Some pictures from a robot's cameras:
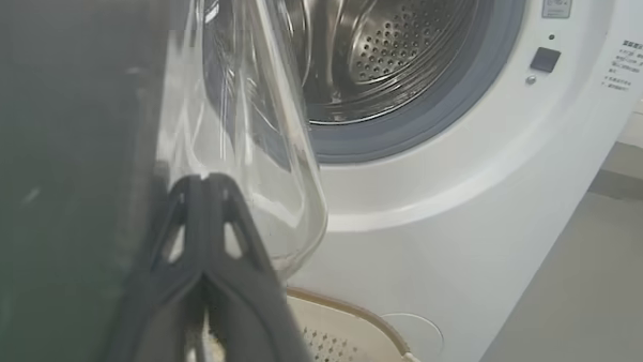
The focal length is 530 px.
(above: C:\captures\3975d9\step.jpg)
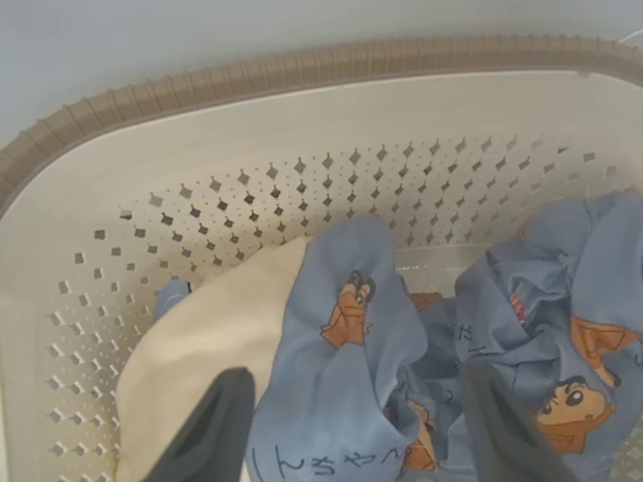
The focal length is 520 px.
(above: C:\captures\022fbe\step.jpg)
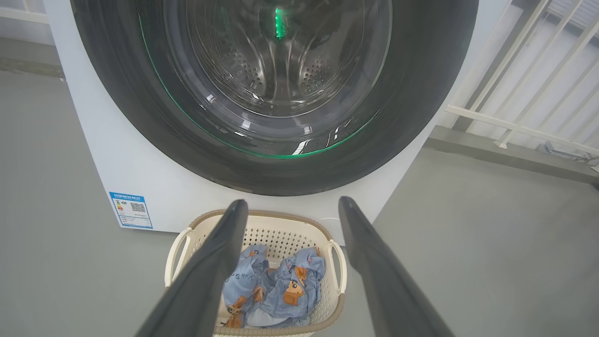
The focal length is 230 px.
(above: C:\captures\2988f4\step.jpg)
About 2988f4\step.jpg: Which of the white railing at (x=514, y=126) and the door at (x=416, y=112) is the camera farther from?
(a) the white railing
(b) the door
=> (a) the white railing
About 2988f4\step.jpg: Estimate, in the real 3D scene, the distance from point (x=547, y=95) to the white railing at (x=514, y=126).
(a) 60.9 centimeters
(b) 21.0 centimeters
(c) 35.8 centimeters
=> (b) 21.0 centimeters
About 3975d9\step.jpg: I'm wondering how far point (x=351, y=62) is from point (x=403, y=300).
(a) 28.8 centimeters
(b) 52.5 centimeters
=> (a) 28.8 centimeters
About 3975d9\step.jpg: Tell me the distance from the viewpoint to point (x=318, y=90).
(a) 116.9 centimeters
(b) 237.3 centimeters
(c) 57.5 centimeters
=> (c) 57.5 centimeters
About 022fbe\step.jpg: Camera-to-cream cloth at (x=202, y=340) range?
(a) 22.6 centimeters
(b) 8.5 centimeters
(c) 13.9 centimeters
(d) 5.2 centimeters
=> (a) 22.6 centimeters
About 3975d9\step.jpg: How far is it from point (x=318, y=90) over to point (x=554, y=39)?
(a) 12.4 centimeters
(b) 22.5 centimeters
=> (b) 22.5 centimeters
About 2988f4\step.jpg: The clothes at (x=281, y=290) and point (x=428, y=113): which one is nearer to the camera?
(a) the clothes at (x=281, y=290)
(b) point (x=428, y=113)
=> (b) point (x=428, y=113)
